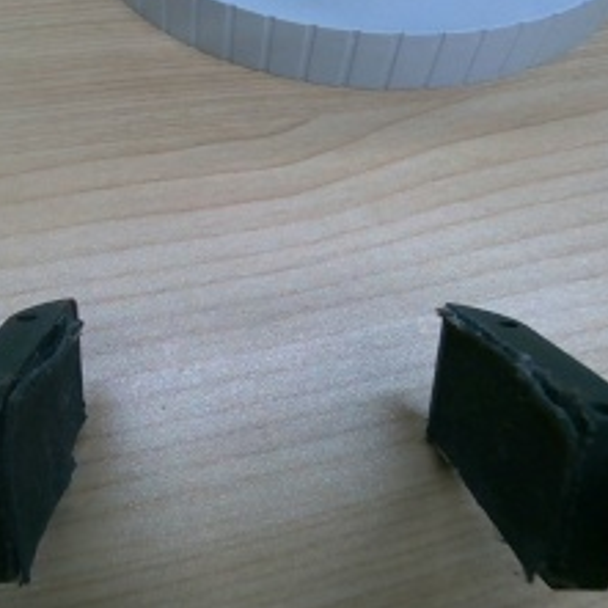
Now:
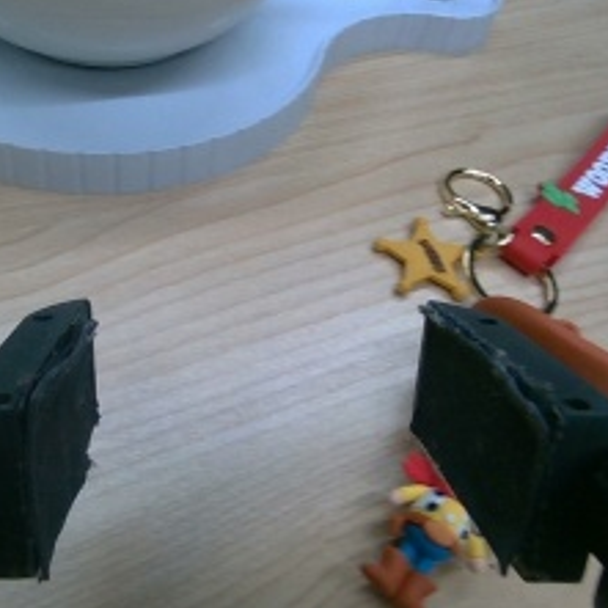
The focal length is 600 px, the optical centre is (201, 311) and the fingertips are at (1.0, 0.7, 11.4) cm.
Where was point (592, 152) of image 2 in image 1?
out of view
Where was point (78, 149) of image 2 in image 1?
[353, 27]
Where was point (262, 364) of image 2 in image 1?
[585, 310]
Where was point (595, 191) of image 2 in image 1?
out of view
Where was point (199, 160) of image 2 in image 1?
[495, 52]
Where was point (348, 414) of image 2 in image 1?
out of view
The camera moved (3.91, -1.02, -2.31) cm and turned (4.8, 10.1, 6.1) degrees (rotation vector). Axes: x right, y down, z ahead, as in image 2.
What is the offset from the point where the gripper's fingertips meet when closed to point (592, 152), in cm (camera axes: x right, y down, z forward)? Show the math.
Match in image 1: out of view, so can't triangulate
Depth ≈ 20.8 cm
Right of the camera ≈ 13.7 cm
Down from the camera ≈ -5.6 cm
Offset = (right, down, depth) − fingertips = (13.7, -5.6, 20.8) − (1.0, 0.7, 11.4) = (12.7, -6.3, 9.4) cm
Between the fingers? no
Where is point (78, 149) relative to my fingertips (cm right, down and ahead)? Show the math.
Match in image 1: (353, 27)
Lens distortion: small
Without the rotation = (353, 27) rotated by (-4.8, -10.1, -6.1) degrees = (215, 84)
Disparity in x = 215 − 78 = 137 px
Pixels from centre = 215 − 201 = 14 px
Depth = (focal length × move right − pixels from centre × move ahead) / disparity = (600 × 3.91 − 14 × (-2.31)) / 137 = (2346 − (-32.34)) / 137 = 2378.34 / 137 = 17.4 cm
Right of the camera = (x − centre x) × depth / focal length = (78 − 201) × 17.4 / 600 = -3.6 cm
Down from the camera = (y − centre y) × depth / focal length = (149 − 311) × 17.4 / 600 = -4.7 cm
Offset = (right, down, depth) − fingertips = (-3.6, -4.7, 17.4) − (1.0, 0.7, 11.4) = (-4.6, -5.4, 6.0) cm
Between the fingers? no
